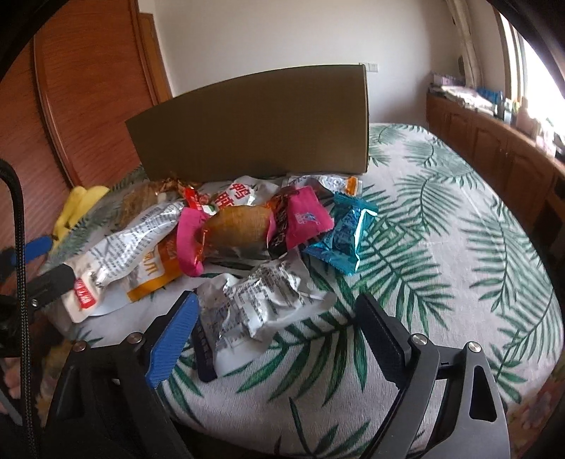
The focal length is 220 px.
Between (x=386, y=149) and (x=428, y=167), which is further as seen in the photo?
(x=386, y=149)

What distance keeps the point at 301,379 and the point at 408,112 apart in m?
2.326

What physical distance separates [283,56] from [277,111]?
192.6 centimetres

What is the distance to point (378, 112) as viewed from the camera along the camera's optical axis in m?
1.675

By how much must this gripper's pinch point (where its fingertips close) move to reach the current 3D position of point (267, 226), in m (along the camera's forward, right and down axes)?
(0.017, -0.007, -0.041)

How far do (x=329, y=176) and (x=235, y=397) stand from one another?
0.643 feet

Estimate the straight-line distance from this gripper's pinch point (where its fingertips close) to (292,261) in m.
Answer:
0.022

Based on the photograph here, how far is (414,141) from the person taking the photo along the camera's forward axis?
0.292m

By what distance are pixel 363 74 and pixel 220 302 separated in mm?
220

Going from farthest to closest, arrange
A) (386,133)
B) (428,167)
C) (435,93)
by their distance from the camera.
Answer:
(435,93) → (386,133) → (428,167)

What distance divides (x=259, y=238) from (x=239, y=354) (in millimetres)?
76

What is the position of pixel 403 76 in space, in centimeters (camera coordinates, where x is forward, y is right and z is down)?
(134.9, 116.6, -144.7)

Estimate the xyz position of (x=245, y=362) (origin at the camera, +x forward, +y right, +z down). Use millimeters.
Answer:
(95, -16, 65)

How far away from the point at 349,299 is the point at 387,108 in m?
2.187

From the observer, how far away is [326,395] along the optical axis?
0.082 m

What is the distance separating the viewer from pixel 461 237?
13.4cm

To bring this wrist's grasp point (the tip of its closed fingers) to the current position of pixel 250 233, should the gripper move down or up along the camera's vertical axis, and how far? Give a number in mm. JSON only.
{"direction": "up", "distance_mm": 37}

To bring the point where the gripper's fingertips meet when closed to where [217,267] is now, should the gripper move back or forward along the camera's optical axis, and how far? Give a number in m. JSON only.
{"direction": "forward", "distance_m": 0.032}

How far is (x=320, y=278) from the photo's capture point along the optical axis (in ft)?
0.452

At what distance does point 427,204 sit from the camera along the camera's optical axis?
172 mm

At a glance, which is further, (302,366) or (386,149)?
(386,149)

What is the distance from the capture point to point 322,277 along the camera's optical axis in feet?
0.451

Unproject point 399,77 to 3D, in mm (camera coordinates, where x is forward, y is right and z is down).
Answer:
(1370, 1129, -1435)

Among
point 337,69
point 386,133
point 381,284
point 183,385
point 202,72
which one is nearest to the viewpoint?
point 183,385

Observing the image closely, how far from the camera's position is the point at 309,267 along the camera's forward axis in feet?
0.479

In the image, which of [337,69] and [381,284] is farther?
[337,69]

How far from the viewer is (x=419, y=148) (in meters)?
0.270
